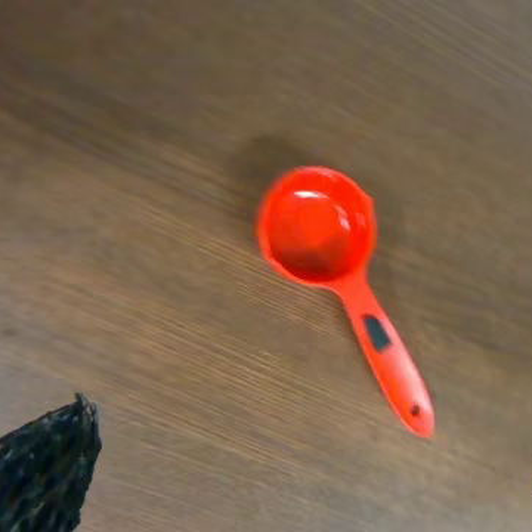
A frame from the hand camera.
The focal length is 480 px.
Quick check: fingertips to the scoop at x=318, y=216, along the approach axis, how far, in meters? 0.171 m.
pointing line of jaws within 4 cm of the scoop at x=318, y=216 Yes.
